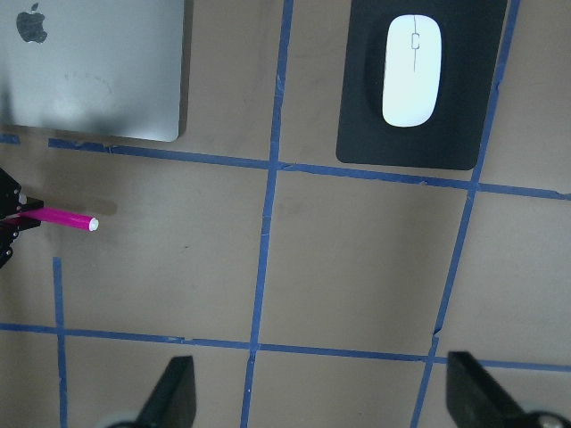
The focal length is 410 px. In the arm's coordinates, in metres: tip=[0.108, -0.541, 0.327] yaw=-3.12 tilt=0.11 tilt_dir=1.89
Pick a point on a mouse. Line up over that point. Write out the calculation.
Mouse: pixel (413, 58)
Where the gripper would land: (288, 201)
Offset right in the image ≈ 0.132 m
Offset up in the image ≈ 0.152 m
Image right, in the arm's axes = (cos(yaw), sin(yaw)) = (cos(-3.12), sin(-3.12)) = (-1.000, -0.022)
Image up, in the arm's axes = (-sin(yaw), cos(yaw)) = (0.022, -1.000)
Move = offset right * image right + offset up * image up = 0.132 * (-1.000, -0.022) + 0.152 * (0.022, -1.000) = (-0.129, -0.155) m
Target = tip + move = (0.108, -0.541) + (-0.129, -0.155) = (-0.021, -0.696) m
Length of the move = sqrt((-0.129)^2 + (-0.155)^2) = 0.202 m
Lined up before the move (within 0.02 m)? 0.202 >= 0.02, so no
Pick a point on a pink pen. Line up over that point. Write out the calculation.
Pink pen: pixel (45, 214)
Where the gripper would land: (288, 201)
Offset right in the image ≈ -0.262 m
Offset up in the image ≈ 0.003 m
Image right, in the arm's axes = (cos(yaw), sin(yaw)) = (cos(-3.12), sin(-3.12)) = (-1.000, -0.022)
Image up, in the arm's axes = (-sin(yaw), cos(yaw)) = (0.022, -1.000)
Move = offset right * image right + offset up * image up = -0.262 * (-1.000, -0.022) + 0.003 * (0.022, -1.000) = (0.262, 0.003) m
Target = tip + move = (0.108, -0.541) + (0.262, 0.003) = (0.370, -0.538) m
Length of the move = sqrt(0.262^2 + 0.003^2) = 0.262 m
Lined up before the move (within 0.02 m)? 0.262 >= 0.02, so no
